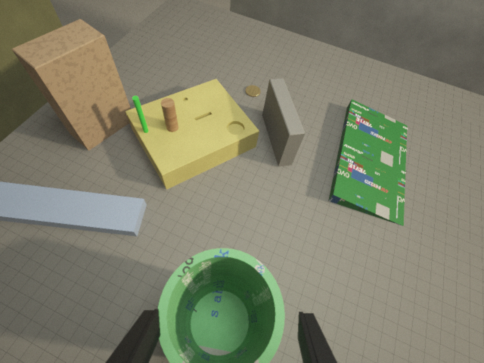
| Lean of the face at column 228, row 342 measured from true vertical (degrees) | 90 |
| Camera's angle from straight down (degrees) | 30 |
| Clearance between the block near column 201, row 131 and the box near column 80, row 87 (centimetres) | 0.8 |
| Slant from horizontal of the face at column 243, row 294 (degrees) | 83 |
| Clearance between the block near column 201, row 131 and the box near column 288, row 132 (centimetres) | 1.8 |
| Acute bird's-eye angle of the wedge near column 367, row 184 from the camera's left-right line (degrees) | 71 |
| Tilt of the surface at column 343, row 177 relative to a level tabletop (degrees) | 11 |
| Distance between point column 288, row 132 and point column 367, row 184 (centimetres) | 10.7 |
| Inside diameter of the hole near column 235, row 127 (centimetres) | 1.9 |
